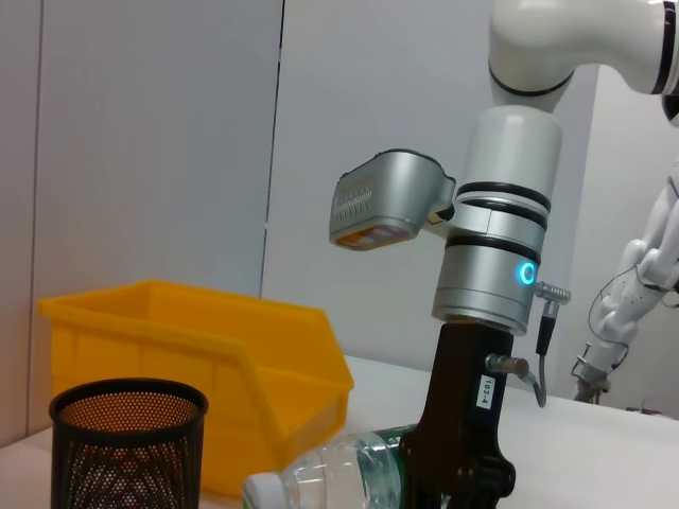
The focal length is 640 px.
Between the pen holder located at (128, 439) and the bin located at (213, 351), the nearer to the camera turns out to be the pen holder.
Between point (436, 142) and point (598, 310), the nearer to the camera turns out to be point (436, 142).
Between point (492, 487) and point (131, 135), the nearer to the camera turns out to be point (492, 487).
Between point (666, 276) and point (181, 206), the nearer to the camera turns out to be point (181, 206).
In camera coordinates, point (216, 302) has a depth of 599 millimetres.
